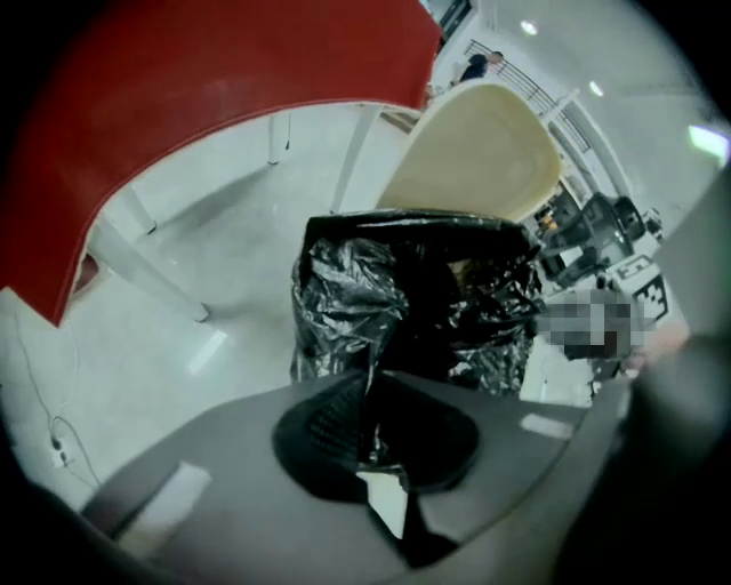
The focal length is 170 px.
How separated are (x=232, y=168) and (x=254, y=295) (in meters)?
0.759

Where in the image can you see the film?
(371, 378)

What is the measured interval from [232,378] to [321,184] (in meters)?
0.965

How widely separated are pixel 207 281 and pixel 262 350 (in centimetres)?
31.2

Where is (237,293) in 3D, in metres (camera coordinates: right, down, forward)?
(-0.439, 0.021, 0.505)

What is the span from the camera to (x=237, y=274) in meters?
0.525

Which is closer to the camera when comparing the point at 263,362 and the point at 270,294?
the point at 263,362

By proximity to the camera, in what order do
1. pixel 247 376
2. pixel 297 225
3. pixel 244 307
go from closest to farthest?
pixel 247 376
pixel 244 307
pixel 297 225

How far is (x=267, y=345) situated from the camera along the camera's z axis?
1.604 feet

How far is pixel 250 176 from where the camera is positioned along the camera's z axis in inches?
27.46

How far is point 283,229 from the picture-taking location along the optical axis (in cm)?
66.4

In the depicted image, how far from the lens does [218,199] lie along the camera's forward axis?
588 millimetres

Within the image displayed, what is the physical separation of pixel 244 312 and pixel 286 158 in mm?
933

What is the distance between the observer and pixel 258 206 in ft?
2.151

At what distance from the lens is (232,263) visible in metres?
0.532

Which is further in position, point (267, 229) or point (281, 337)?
point (267, 229)

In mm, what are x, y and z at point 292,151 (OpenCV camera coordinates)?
(-470, -872, 888)

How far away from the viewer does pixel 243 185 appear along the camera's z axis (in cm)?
66.4
